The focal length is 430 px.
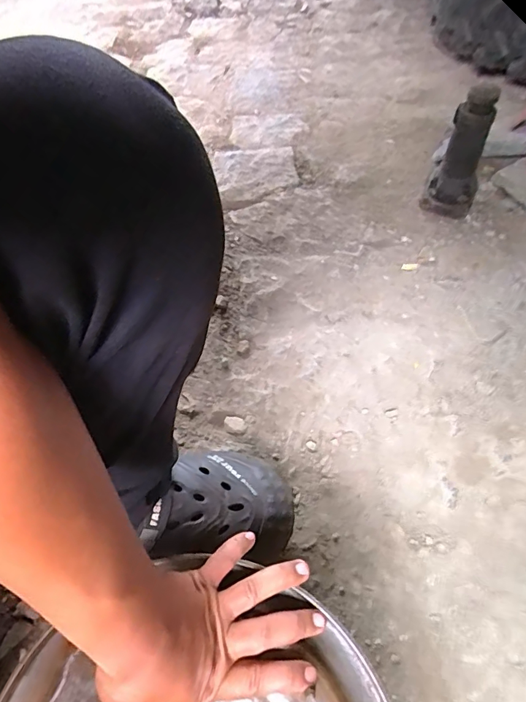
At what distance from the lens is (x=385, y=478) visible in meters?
0.526

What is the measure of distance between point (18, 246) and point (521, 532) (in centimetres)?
55.4

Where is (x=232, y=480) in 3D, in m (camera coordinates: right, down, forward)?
(-0.032, 0.139, 0.463)

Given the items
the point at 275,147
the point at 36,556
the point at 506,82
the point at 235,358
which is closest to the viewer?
the point at 36,556

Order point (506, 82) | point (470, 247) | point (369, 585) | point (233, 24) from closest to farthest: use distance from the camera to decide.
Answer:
point (369, 585), point (470, 247), point (506, 82), point (233, 24)

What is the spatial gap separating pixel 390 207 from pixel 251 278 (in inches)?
12.78

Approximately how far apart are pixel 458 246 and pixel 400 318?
20.0 cm

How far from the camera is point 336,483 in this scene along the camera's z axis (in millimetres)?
524

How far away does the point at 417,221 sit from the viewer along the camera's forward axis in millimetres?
797

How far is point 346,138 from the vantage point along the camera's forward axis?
0.967m

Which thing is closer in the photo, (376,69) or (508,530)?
(508,530)

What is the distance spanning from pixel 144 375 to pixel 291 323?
0.451 m

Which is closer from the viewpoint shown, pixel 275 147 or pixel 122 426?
pixel 122 426

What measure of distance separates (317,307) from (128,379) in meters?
0.486

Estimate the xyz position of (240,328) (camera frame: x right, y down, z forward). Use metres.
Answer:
(-0.035, -0.034, 0.662)

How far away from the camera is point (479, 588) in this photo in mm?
457

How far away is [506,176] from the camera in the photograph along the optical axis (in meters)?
0.789

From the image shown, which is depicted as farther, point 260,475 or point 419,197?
point 419,197

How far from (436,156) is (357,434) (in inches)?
26.38

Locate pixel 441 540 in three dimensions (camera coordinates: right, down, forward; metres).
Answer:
(0.200, 0.211, 0.484)

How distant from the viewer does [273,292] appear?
678 millimetres

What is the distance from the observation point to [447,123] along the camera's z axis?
973 millimetres

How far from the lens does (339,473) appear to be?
1.738 feet
